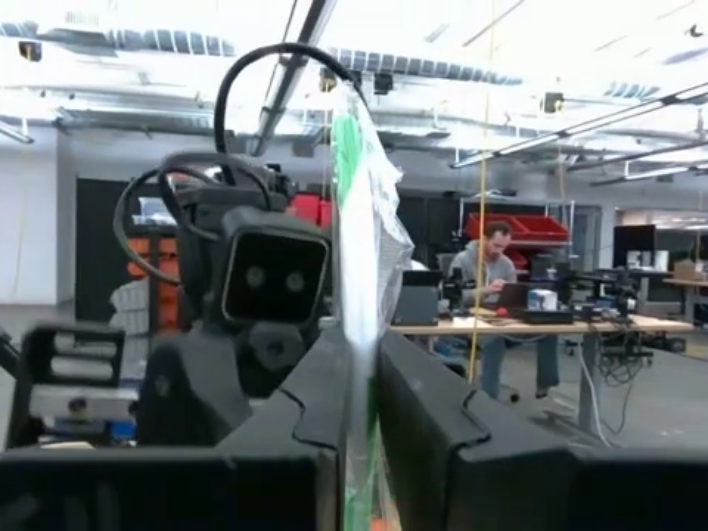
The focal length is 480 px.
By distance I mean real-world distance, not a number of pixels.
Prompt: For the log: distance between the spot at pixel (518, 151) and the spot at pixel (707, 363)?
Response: roughly 279 centimetres

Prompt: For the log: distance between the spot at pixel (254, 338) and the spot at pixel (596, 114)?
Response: roughly 590 centimetres

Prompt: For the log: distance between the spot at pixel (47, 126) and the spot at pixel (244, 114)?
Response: roughly 215 centimetres

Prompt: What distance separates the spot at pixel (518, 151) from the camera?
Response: roughly 553 centimetres

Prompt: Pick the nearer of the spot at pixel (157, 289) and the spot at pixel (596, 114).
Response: the spot at pixel (157, 289)

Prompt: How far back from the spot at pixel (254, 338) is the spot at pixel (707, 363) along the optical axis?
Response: roughly 465 centimetres

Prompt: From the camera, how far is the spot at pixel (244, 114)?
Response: roughly 464 centimetres

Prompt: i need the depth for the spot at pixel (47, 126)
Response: roughly 473 centimetres

